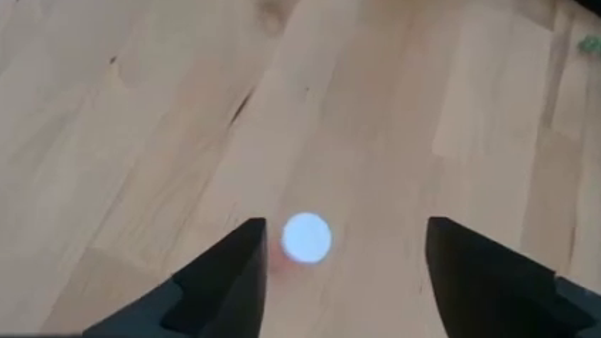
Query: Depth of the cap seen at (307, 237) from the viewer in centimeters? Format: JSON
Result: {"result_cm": 24.1}
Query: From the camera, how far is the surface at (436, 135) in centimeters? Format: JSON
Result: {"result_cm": 36.5}
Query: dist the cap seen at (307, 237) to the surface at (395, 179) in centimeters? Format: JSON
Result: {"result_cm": 12.3}
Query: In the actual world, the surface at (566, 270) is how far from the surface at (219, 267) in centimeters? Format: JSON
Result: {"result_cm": 36.7}
